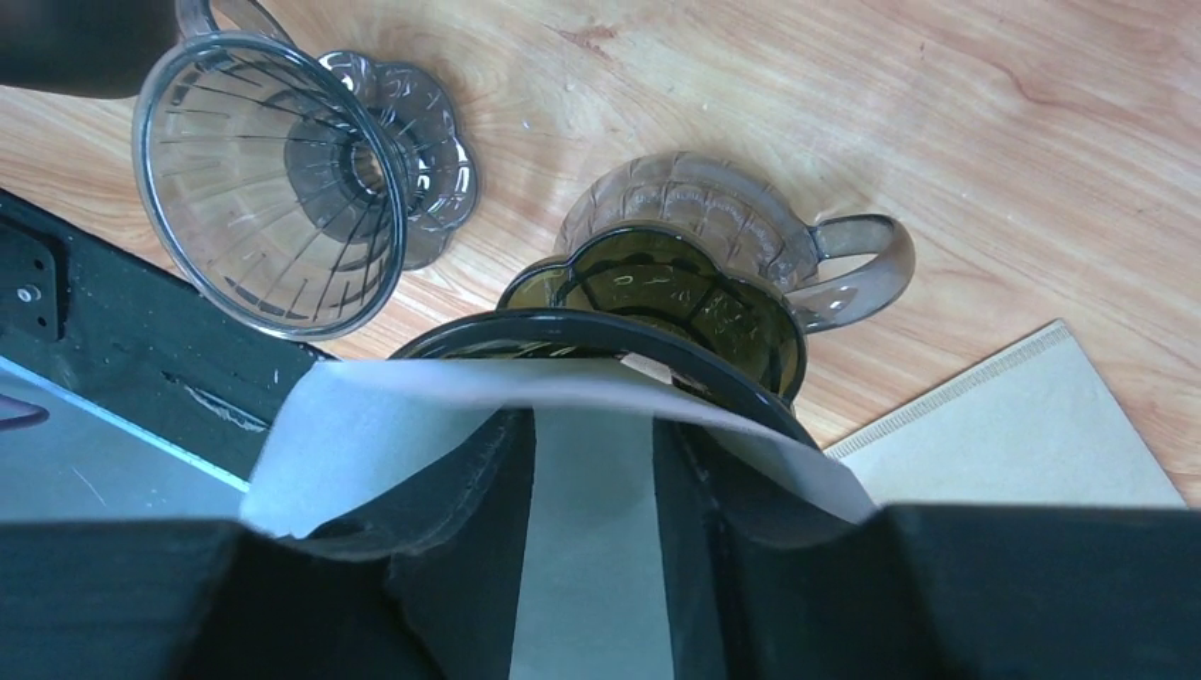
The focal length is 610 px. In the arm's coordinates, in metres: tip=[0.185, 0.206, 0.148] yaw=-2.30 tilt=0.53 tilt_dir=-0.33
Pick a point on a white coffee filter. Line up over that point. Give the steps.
White coffee filter: pixel (383, 432)
Spot straight below the gripper: (650, 262)
Error right in the picture ≈ -0.016 m
Error up in the picture ≈ 0.021 m, ignoring height (the point only appears below the landing spot because of the viewpoint)
Picture right, in the arm's axes = (cos(yaw), sin(yaw)) = (cos(-2.30), sin(-2.30)) = (-0.666, -0.746)
Picture up, in the arm's axes = (-sin(yaw), cos(yaw)) = (0.746, -0.666)
Move = error right × picture right + error up × picture up = -0.016 × (-0.666, -0.746) + 0.021 × (0.746, -0.666) = (0.026, -0.002) m
Goal = tip + move = (0.185, 0.206) + (0.026, -0.002) = (0.211, 0.204) m
Length of the move = √(0.026² + (-0.002)²) = 0.026 m
Lined up to begin with (within 0.02 m)? 0.026 ≥ 0.02, so no
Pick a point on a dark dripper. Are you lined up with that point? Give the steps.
Dark dripper: pixel (664, 291)
Spot straight below the gripper: (650, 262)
Error right in the picture ≈ 0.018 m
Error up in the picture ≈ 0.020 m, ignoring height (the point only appears below the landing spot because of the viewpoint)
Picture right, in the arm's axes = (cos(yaw), sin(yaw)) = (cos(-2.30), sin(-2.30)) = (-0.666, -0.746)
Picture up, in the arm's axes = (-sin(yaw), cos(yaw)) = (0.746, -0.666)
Move = error right × picture right + error up × picture up = 0.018 × (-0.666, -0.746) + 0.020 × (0.746, -0.666) = (0.003, -0.027) m
Goal = tip + move = (0.185, 0.206) + (0.003, -0.027) = (0.188, 0.179) m
Length of the move = √(0.003² + (-0.027)²) = 0.027 m
Lined up (within 0.02 m)? 0.027 ≥ 0.02, so no
